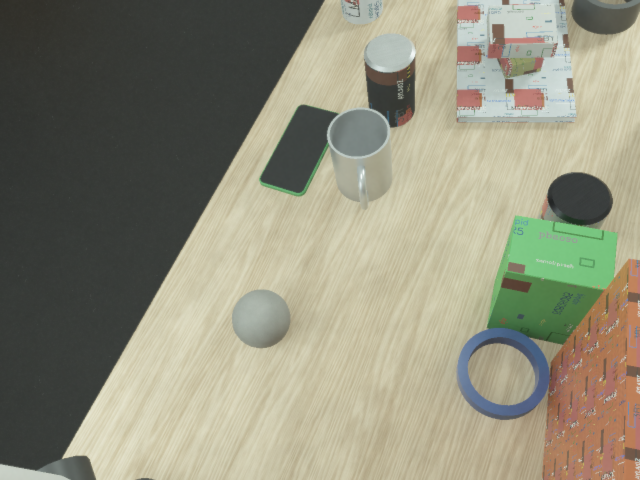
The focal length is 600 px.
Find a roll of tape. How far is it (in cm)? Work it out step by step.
Location: (523, 347)
Edges: (458, 359), (546, 388)
Apparent span = sqrt((546 - 458)**2 + (388 - 359)**2) = 93 px
Real span ~ 9.7 cm
Distance = focal length * real span / apparent span = 600 * 9.7 / 93 = 62.6 cm
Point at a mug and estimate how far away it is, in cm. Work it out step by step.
Location: (359, 141)
Edges: (357, 108), (362, 208)
Apparent span = sqrt((362 - 357)**2 + (208 - 108)**2) = 100 px
Real span ~ 12.8 cm
Distance = focal length * real span / apparent span = 600 * 12.8 / 100 = 76.8 cm
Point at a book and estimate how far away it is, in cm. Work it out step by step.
Location: (512, 93)
Edges: (457, 61), (570, 61)
Apparent span = 570 - 457 = 113 px
Real span ~ 15.8 cm
Distance = focal length * real span / apparent span = 600 * 15.8 / 113 = 83.9 cm
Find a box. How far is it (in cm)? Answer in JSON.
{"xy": [550, 277], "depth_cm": 55.2}
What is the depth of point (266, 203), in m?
0.829
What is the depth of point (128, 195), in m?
1.754
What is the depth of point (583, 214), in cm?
62.5
